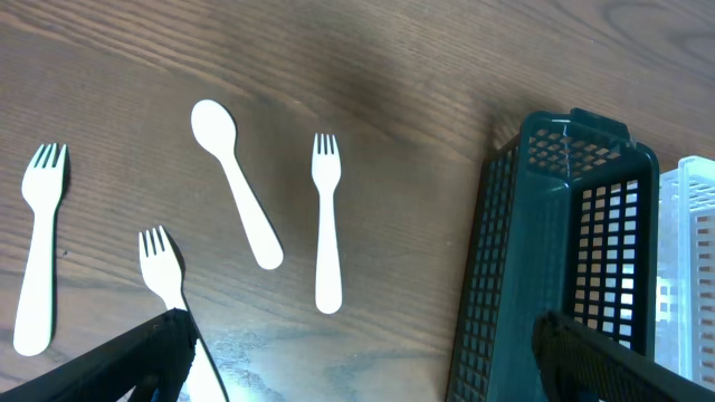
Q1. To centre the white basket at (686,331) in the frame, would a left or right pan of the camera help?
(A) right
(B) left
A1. A

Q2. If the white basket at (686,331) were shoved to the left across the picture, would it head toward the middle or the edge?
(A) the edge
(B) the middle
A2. B

